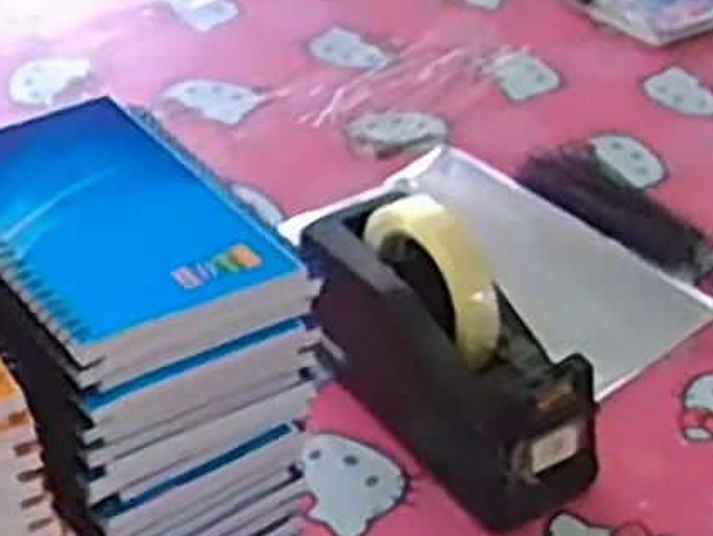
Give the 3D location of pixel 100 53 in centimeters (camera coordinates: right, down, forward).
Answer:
(-21.5, -18.1, 115.6)

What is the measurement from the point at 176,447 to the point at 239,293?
0.200 ft

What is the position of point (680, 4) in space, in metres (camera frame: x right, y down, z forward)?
(0.302, -0.246, 1.242)

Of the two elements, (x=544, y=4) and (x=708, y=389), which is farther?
(x=544, y=4)

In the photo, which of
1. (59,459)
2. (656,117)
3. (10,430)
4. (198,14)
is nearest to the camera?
(10,430)

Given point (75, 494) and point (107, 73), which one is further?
point (107, 73)

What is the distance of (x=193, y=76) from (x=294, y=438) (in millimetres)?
702

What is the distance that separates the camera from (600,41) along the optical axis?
1.22 metres

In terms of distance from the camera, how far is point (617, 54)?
119.6cm

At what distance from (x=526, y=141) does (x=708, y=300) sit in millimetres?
220

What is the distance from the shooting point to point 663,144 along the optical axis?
105.9 centimetres

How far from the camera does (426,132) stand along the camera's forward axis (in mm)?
1057

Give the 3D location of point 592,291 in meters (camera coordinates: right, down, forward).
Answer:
(0.159, 0.016, 0.897)

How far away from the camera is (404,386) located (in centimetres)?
77.9

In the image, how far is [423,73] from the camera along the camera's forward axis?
1144mm

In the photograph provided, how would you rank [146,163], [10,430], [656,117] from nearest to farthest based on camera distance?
[10,430] → [146,163] → [656,117]

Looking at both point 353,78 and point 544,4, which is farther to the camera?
point 544,4

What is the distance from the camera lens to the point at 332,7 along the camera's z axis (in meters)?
1.26

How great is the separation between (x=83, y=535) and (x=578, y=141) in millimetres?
677

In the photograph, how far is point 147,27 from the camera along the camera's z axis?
120.3cm

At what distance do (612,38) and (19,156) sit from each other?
83.0 cm

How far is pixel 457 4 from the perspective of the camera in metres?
1.26

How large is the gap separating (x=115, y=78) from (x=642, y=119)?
17.30 inches
